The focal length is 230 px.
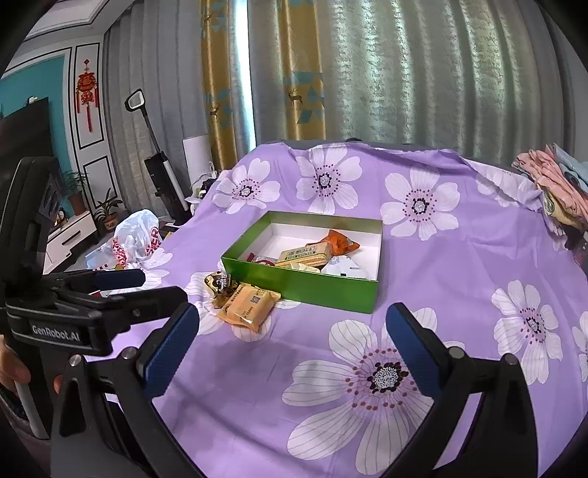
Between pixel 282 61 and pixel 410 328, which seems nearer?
pixel 410 328

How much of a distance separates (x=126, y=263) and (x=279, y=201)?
0.67 meters

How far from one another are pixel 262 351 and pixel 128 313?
24.0 cm

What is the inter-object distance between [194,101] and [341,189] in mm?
1215

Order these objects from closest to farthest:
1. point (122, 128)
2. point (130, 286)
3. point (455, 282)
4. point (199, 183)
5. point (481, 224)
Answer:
1. point (130, 286)
2. point (455, 282)
3. point (481, 224)
4. point (199, 183)
5. point (122, 128)

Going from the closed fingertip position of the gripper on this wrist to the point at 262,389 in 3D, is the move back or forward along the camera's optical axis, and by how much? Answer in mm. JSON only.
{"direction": "forward", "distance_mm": 106}

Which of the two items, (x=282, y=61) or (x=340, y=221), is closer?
(x=340, y=221)

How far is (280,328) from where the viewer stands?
0.33 metres

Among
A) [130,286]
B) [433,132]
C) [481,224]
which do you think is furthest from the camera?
[433,132]

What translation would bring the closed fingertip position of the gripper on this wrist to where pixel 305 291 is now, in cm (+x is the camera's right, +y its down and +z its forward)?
(1.5, 4.5, 22.5)

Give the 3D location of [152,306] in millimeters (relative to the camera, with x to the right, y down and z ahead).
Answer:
(-78, 36, 101)

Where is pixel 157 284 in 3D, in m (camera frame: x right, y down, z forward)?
(-0.303, 0.097, 0.423)

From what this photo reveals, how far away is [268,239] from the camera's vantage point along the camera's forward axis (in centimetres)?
54.6

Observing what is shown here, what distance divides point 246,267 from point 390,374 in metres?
0.28

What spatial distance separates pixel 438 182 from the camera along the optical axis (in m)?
0.53

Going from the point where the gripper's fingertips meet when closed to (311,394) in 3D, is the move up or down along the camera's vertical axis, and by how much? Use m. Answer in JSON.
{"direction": "down", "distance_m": 0.150}

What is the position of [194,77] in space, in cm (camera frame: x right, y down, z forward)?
(-65.8, -105.8, 108.1)

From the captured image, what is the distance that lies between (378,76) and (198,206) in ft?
3.23

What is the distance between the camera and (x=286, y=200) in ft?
2.47

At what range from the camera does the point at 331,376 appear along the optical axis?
244mm

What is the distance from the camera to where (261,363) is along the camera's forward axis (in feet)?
0.89

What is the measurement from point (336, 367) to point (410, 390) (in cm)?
10.4

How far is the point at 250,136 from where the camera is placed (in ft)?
3.73

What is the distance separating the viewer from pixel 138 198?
1.85 meters

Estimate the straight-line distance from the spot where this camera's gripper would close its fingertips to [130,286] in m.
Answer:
0.17

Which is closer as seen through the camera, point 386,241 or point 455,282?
point 455,282

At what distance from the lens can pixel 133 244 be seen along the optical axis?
741mm
